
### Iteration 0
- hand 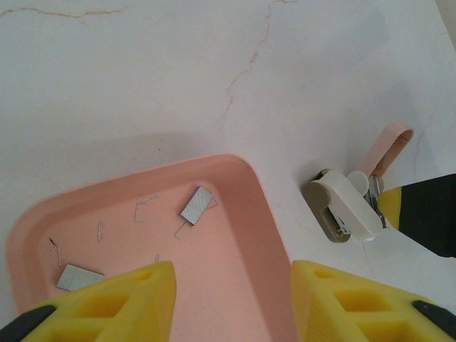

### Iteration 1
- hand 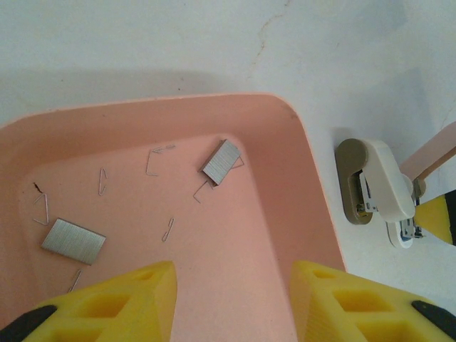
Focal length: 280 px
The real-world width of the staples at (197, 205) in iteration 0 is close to 1.2 cm.
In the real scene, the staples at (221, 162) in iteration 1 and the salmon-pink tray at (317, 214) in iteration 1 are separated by 5.8 cm, point to point.
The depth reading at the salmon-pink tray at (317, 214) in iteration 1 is 14.6 cm.
